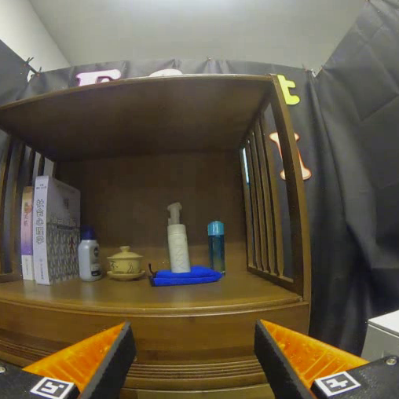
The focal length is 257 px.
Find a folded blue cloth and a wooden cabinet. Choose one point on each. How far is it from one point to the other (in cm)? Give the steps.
Folded blue cloth: pixel (185, 276), depth ≈ 49.1 cm
Wooden cabinet: pixel (144, 331), depth ≈ 29.3 cm
Difference across the image ≈ 5.9 cm
Depth difference = 49.1 - 29.3 = 19.8 cm
Distance = √(difference across the image² + depth difference²) = √(5.9² + 19.8²) = 20.7 cm
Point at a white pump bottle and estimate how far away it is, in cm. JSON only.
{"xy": [178, 241], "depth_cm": 58.2}
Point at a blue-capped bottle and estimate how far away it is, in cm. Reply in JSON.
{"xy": [216, 245], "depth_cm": 56.6}
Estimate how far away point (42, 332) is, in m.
0.292
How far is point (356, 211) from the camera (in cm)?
94.1
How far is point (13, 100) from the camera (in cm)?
105.1
